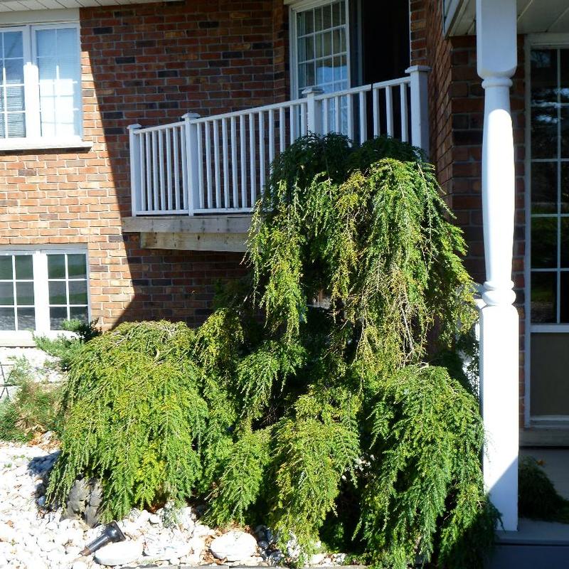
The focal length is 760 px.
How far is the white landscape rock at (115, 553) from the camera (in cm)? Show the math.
Edge pixels: (94, 559), (142, 548)
True span ≈ 27.5 cm
Span in pixels = √((142 − 94)² + (559 − 548)²) = 49 px
Depth = focal length × true span / span in pixels = 760 × 27.5 / 49 = 426.5 cm
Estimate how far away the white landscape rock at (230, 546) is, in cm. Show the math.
Edge pixels: (209, 546), (257, 546)
True span ≈ 26.3 cm
Span in pixels = 257 − 209 = 48 px
Depth = focal length × true span / span in pixels = 760 × 26.3 / 48 = 416.4 cm
